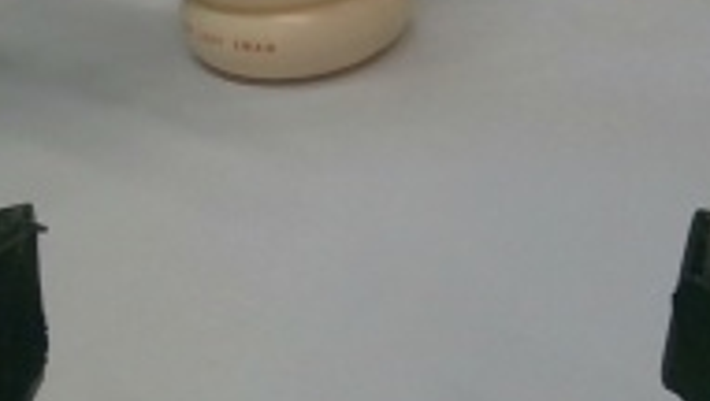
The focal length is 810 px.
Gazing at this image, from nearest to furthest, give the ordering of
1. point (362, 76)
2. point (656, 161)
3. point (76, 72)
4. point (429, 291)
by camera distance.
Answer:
point (429, 291)
point (656, 161)
point (362, 76)
point (76, 72)

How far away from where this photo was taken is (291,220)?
0.864 ft

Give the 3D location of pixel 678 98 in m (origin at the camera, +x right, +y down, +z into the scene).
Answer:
(0.115, -0.037, 0.304)

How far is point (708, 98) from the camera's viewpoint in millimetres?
302

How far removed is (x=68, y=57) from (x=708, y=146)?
10.98 inches

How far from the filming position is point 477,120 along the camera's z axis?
0.994 feet

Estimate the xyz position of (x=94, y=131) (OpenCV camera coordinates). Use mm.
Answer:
(-106, -28, 320)

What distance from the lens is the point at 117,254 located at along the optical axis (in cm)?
25.6

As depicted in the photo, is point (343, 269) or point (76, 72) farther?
point (76, 72)

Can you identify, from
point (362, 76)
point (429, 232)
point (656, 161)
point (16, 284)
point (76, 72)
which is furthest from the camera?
point (76, 72)

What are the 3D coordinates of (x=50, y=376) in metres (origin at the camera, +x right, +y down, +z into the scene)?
(-0.084, 0.049, 0.215)

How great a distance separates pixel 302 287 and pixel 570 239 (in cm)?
8.0

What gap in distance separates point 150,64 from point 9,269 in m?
0.301

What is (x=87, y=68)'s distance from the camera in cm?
36.9

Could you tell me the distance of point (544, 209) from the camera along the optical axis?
258mm

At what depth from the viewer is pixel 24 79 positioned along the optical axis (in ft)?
1.198

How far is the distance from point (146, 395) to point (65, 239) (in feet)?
0.263

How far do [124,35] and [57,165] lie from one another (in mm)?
116

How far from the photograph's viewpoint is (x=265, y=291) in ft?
0.777

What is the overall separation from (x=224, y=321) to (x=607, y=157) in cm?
13.9

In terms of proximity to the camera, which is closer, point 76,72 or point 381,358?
point 381,358

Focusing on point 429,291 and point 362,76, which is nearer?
point 429,291

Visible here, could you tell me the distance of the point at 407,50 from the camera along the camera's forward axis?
1.159 ft
